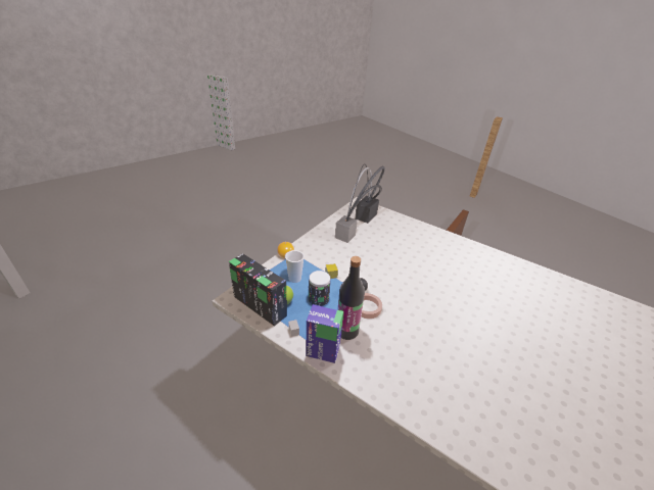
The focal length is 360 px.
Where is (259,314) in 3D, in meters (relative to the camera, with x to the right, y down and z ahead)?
(-0.228, 0.235, 1.210)

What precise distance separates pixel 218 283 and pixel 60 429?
100.0cm

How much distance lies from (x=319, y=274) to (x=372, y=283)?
245 millimetres

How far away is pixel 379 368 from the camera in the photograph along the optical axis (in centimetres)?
107.1

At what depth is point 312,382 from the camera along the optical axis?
5.612ft

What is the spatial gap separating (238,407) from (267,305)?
0.723 meters

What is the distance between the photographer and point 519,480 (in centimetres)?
84.4

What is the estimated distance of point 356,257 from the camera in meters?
1.004

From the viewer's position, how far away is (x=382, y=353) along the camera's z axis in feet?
3.650

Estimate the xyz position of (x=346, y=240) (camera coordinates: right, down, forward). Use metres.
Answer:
(0.086, -0.020, 1.559)

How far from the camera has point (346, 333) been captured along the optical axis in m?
1.130

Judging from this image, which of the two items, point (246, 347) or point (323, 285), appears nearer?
point (323, 285)

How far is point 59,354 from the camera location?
1.767 metres

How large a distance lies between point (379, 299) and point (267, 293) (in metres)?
0.404

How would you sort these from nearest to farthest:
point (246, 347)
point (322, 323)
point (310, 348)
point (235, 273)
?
point (322, 323) < point (310, 348) < point (235, 273) < point (246, 347)

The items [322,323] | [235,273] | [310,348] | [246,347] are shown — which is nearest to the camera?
[322,323]

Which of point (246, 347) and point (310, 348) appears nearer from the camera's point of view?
point (310, 348)

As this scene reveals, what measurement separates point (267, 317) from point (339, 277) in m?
0.340

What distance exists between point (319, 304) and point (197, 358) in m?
0.892

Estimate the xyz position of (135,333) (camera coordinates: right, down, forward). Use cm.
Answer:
(-100.6, 46.4, 189.1)

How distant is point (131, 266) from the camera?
2.306m

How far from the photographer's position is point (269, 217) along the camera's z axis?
284.3 cm
